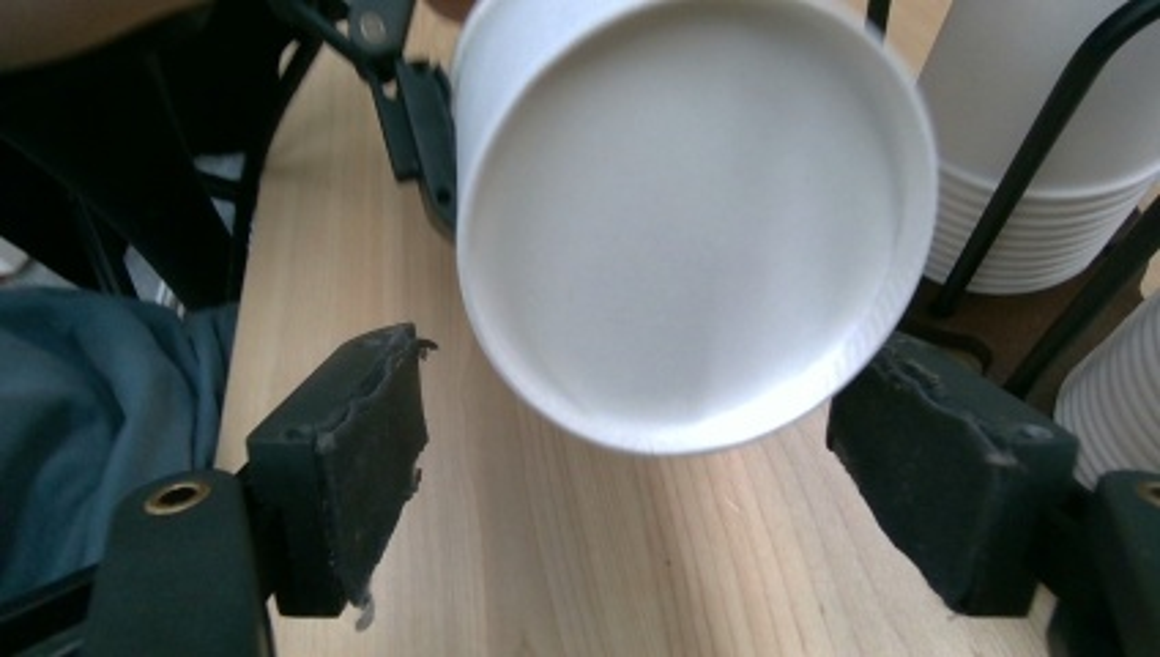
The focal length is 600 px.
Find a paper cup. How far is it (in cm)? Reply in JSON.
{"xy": [699, 182], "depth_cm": 8.0}
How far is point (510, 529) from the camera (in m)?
0.215
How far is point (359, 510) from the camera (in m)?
0.072
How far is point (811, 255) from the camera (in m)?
0.082
